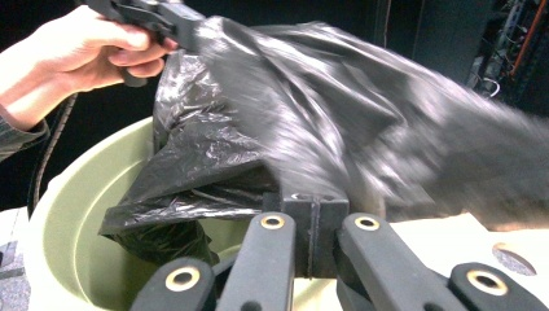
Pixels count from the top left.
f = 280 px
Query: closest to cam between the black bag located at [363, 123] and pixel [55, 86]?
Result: The black bag located at [363, 123]
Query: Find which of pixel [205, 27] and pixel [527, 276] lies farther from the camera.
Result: Pixel [527, 276]
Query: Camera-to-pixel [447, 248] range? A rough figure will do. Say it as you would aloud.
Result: Fourteen inches
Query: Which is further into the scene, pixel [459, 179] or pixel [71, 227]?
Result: Pixel [71, 227]
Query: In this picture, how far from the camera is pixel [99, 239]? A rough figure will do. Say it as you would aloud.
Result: Eight inches
